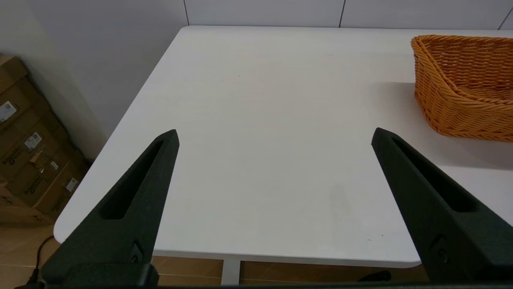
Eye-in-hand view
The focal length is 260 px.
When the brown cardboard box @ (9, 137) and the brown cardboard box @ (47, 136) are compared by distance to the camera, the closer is the brown cardboard box @ (9, 137).
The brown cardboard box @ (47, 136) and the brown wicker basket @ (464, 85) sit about 1179 mm from each other.
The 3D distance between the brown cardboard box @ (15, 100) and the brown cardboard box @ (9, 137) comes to 108 mm.
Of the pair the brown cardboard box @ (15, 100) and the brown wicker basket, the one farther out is the brown cardboard box.
